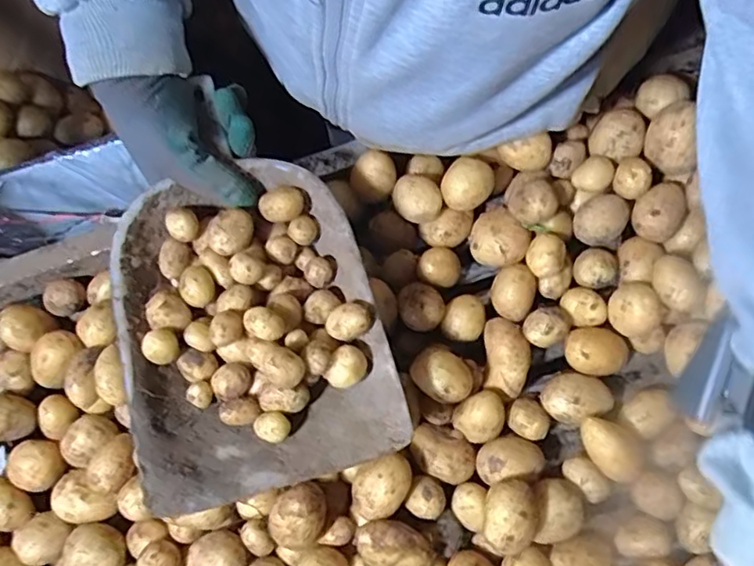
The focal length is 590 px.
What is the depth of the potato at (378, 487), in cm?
47.2
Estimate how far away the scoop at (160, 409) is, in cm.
44.4
